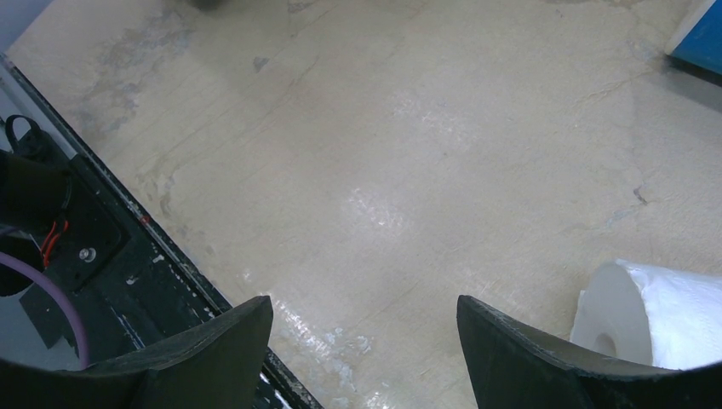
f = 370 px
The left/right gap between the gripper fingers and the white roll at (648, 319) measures 4.5 inches to the right.
